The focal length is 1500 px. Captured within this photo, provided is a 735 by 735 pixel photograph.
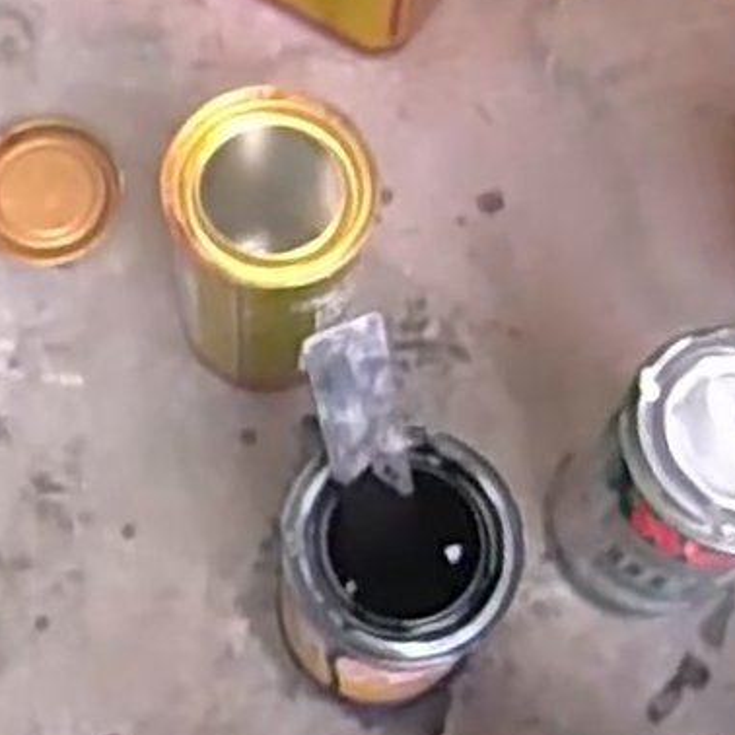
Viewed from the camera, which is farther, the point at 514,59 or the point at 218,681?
the point at 514,59

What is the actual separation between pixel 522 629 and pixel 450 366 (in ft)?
0.35

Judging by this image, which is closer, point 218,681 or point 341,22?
point 218,681

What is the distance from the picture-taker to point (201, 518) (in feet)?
1.93

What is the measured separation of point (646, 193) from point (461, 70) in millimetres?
98

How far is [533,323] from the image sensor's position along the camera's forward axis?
0.63 metres

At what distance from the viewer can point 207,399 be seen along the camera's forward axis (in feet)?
1.97

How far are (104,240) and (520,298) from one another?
17.5 centimetres

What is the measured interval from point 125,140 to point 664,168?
232 mm

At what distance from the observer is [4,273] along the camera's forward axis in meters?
0.61

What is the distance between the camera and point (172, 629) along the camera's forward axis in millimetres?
578

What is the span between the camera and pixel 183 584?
58.2cm

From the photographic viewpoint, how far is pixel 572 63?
0.67 m

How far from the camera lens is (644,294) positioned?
62.8 cm

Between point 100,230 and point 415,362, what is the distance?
14.2 centimetres

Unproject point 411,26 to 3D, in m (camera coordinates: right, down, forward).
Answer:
(0.019, -0.148, 0.644)

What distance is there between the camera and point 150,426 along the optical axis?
1.973ft

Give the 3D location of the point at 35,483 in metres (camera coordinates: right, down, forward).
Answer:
(-0.131, 0.046, 0.593)

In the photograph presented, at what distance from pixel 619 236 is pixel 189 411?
19.6 centimetres

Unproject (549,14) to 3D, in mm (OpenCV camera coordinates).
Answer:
(82, -160, 675)
